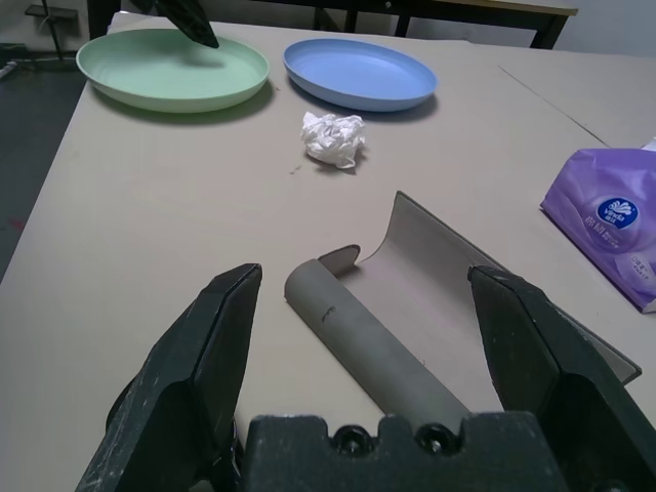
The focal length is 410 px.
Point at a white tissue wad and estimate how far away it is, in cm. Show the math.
Location: (331, 138)
Edges: (301, 138), (362, 143)
Size in the image = √((362 - 301)² + (143 - 138)²) = 61 px
True size ≈ 5.2 cm
Distance from the camera = focal length × true size / size in the image = 410 × 5.2 / 61 = 35.0 cm
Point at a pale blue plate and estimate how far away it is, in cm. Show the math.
Location: (352, 74)
Edges: (284, 61), (433, 90)
Size in the image = √((433 - 284)² + (90 - 61)²) = 152 px
True size ≈ 17.9 cm
Distance from the camera = focal length × true size / size in the image = 410 × 17.9 / 152 = 48.3 cm
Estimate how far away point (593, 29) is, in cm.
155.5
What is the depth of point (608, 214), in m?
0.290
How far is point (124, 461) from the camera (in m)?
0.061
